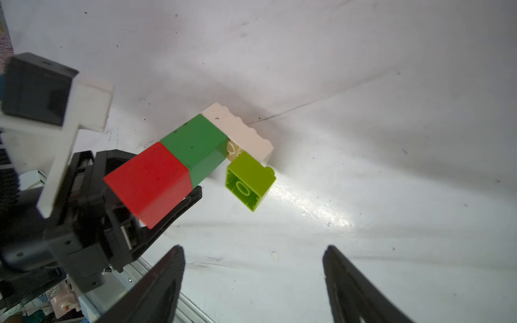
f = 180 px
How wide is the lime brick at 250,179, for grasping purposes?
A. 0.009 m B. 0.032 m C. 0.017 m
B
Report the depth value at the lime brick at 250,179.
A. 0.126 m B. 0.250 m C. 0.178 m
A
